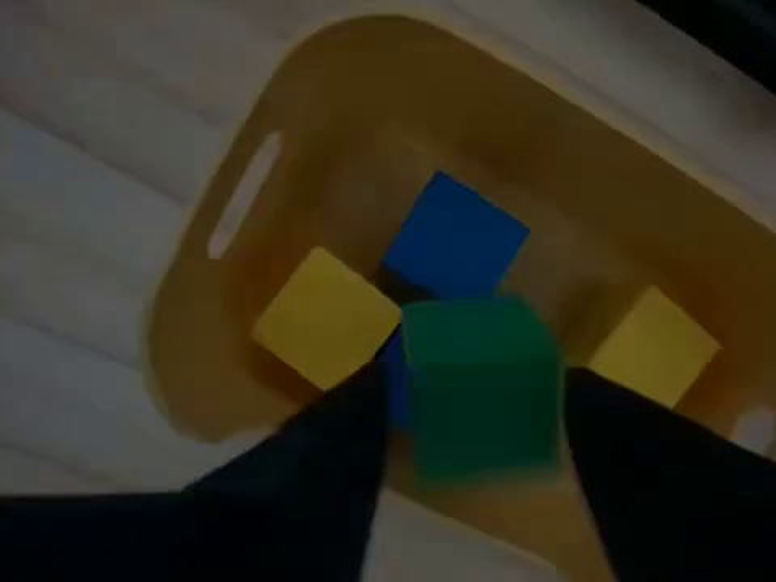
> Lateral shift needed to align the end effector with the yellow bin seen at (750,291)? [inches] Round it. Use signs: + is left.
-3
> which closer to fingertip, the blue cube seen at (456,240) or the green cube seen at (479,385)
green cube
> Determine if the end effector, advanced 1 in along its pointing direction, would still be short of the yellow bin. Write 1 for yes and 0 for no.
1
